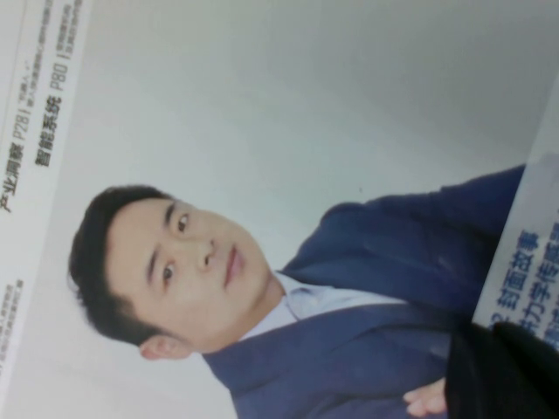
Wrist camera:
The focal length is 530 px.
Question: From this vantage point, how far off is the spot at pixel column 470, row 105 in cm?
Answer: 13.0 centimeters

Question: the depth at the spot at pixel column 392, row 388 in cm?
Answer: 14.0 centimeters

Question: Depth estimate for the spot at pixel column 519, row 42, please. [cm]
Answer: 12.5 centimeters

